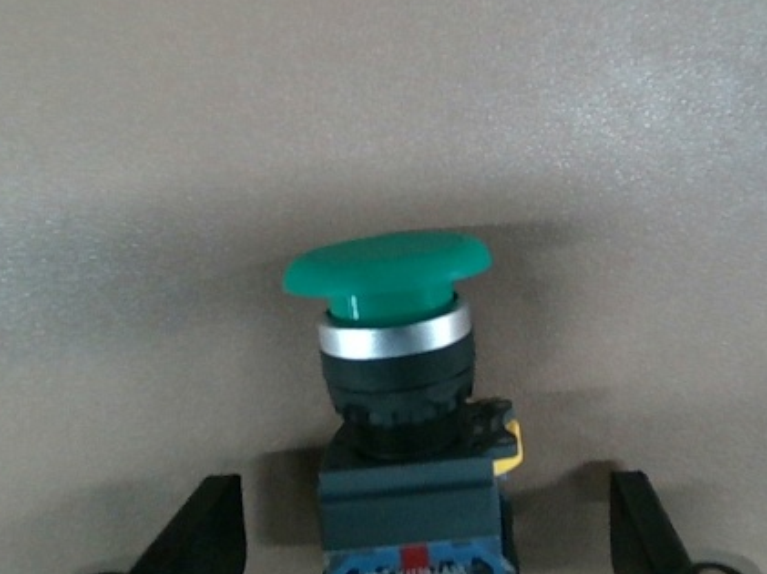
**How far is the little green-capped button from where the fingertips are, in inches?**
2.5in

